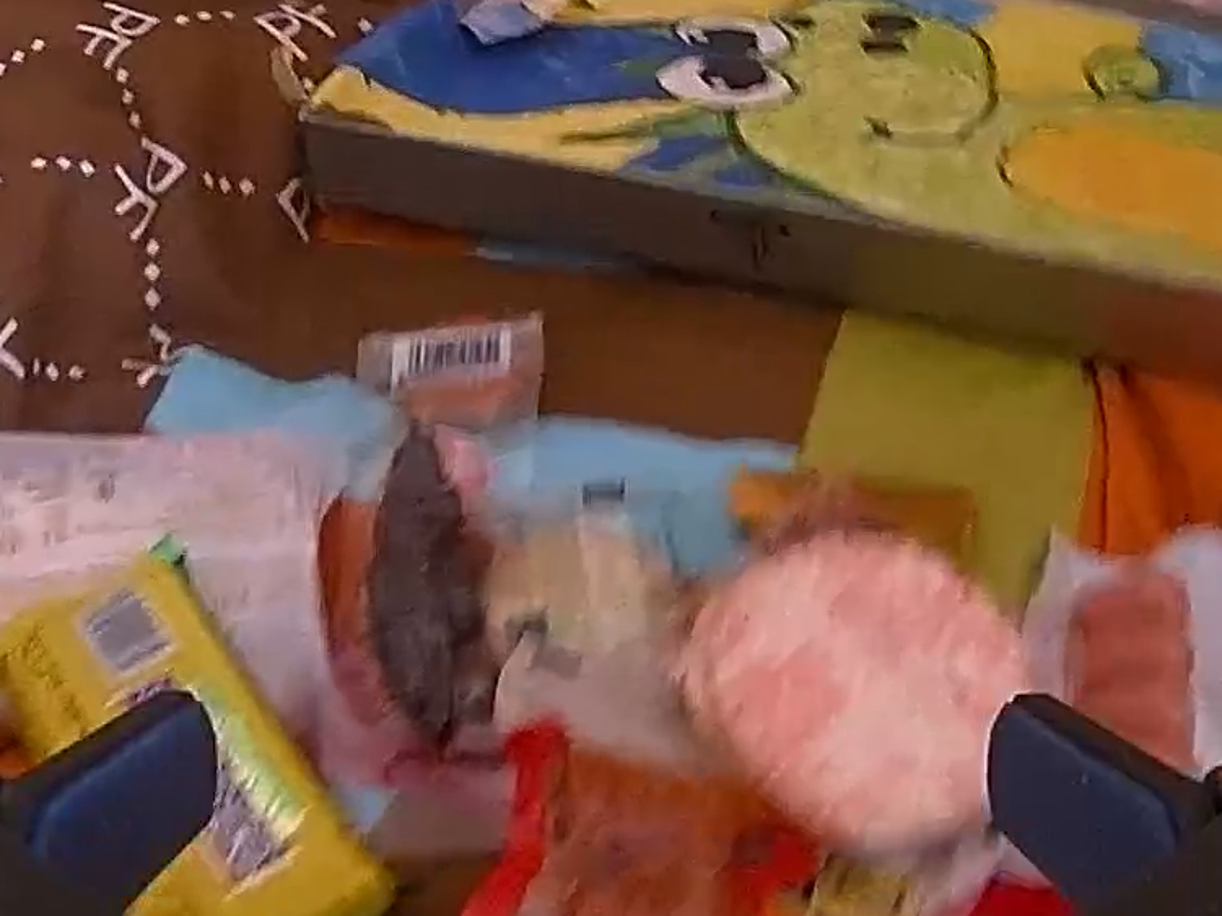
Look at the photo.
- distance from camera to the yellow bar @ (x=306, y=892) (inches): 9
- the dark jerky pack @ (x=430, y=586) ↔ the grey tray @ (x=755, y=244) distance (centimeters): 14
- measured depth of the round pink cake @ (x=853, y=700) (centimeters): 24
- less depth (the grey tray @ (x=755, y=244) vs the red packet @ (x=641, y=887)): red packet
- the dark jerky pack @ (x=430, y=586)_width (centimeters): 3
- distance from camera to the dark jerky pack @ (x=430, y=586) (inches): 11
